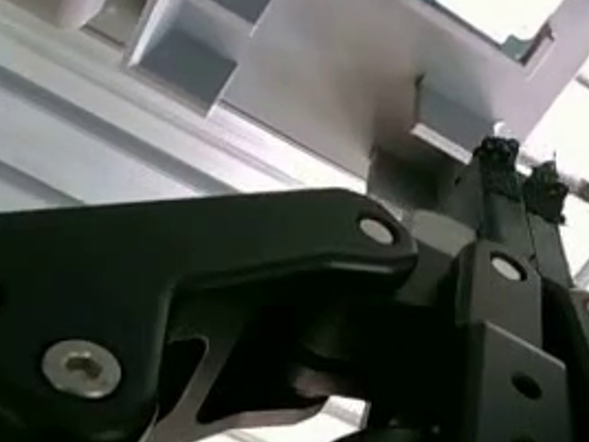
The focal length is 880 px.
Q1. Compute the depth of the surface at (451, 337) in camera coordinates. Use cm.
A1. 10.2 centimeters

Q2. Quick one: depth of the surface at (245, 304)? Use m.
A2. 0.099 meters

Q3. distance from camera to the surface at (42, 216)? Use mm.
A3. 93 millimeters

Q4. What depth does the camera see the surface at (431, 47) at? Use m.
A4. 0.319 meters

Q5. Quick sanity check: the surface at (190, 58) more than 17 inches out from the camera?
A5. no

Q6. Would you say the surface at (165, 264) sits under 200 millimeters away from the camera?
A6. yes

